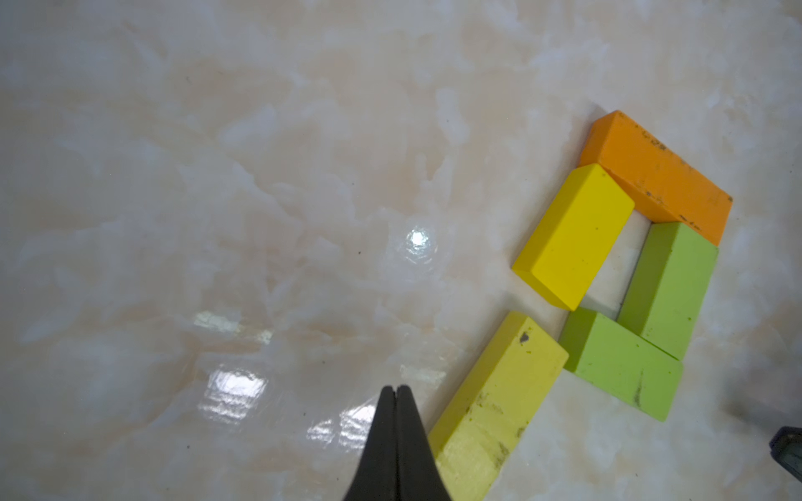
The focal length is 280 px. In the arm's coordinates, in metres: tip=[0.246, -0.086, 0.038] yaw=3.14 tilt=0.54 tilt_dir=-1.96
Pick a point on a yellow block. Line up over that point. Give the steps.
Yellow block: at (480, 426)
Spot straight below the gripper: (383, 368)
Error right in the image: about 0.038 m
Error up in the image: about -0.021 m
Image right, in the arm's axes = (cos(yaw), sin(yaw)) = (cos(3.14), sin(3.14)) = (-1.000, 0.002)
Image up, in the arm's axes = (-sin(yaw), cos(yaw)) = (-0.002, -1.000)
Move = error right * image right + error up * image up = 0.038 * (-1.000, 0.002) + (-0.021) * (-0.002, -1.000) = (-0.038, 0.021) m
New position = tip + move = (0.246, -0.086) + (-0.038, 0.021) = (0.208, -0.065) m
Length of the move = sqrt((-0.038)^2 + 0.021^2) = 0.043 m
Lined up before the move (within 0.02 m)? 0.043 >= 0.02, so no
